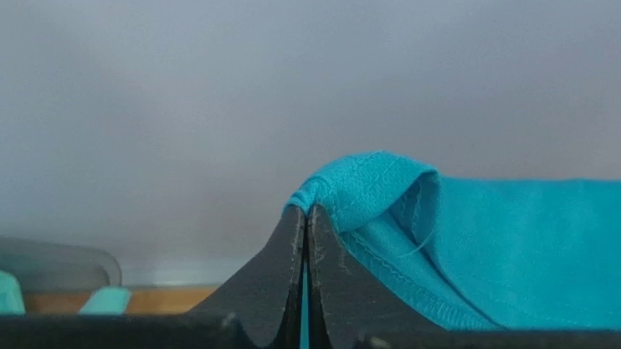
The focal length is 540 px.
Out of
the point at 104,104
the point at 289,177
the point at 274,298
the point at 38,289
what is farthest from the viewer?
the point at 38,289

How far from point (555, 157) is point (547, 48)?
162 millimetres

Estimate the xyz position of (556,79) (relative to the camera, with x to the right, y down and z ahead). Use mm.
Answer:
(236, -92, 516)

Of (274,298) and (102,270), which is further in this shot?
(102,270)

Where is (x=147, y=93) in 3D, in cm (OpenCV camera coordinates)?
(-14.3, -7.2, 47.5)

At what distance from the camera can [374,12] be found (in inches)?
17.29

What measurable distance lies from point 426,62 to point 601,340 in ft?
1.547

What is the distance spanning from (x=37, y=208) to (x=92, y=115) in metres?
0.154

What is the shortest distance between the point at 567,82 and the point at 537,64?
0.148ft

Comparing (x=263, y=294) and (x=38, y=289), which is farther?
(x=38, y=289)

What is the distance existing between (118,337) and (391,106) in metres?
0.499

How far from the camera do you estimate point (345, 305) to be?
0.270 ft

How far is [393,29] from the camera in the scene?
45.4cm

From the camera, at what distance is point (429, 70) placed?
0.491m

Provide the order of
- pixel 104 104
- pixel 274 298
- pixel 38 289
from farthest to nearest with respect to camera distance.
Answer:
pixel 38 289
pixel 104 104
pixel 274 298

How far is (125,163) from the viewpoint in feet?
1.757

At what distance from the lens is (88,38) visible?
0.428 m

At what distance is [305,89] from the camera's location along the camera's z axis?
0.491 meters

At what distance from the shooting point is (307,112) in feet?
1.680

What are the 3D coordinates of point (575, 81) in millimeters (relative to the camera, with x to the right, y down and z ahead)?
(256, -90, 520)

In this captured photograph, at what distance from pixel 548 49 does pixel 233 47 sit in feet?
0.929

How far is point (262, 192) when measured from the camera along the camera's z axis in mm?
589
